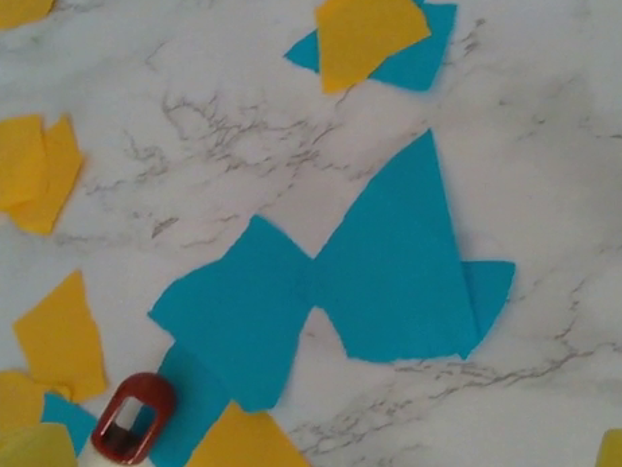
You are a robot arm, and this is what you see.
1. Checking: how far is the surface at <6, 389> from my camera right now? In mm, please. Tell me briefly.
The surface at <6, 389> lies at roughly 252 millimeters from the camera.
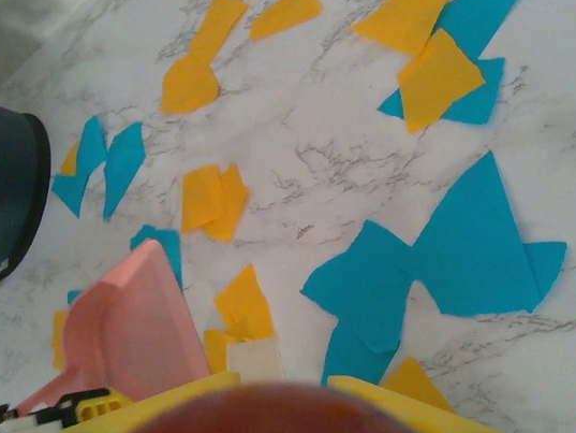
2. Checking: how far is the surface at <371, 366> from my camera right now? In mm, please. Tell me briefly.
The surface at <371, 366> lies at roughly 242 millimeters from the camera.
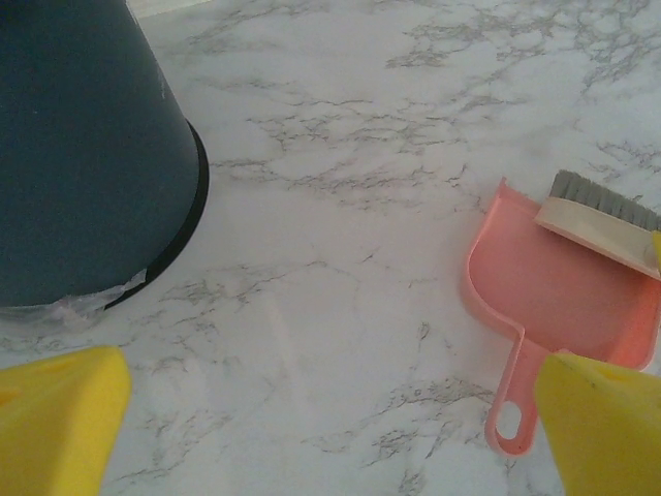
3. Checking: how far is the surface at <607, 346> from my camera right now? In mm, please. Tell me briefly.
The surface at <607, 346> lies at roughly 295 millimeters from the camera.
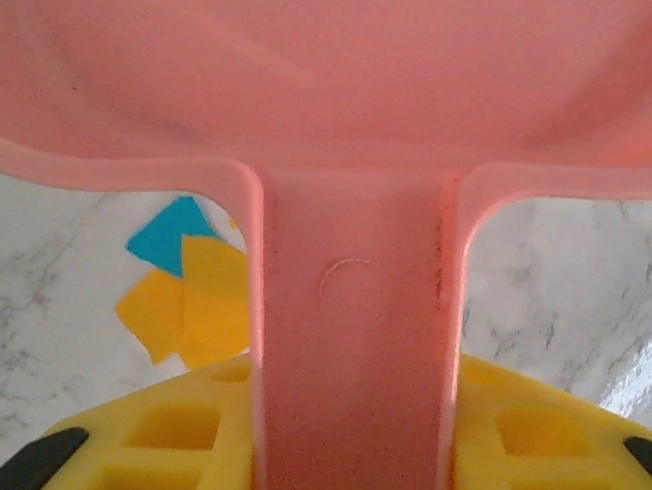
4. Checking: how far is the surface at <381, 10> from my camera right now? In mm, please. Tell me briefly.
The surface at <381, 10> lies at roughly 101 millimeters from the camera.
